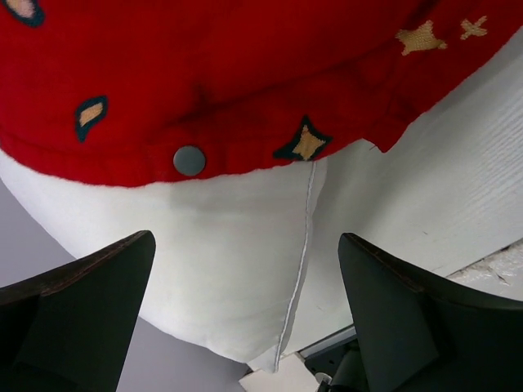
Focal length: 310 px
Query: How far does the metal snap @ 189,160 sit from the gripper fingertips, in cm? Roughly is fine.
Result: 4
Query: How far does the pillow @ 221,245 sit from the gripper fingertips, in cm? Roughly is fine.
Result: 4
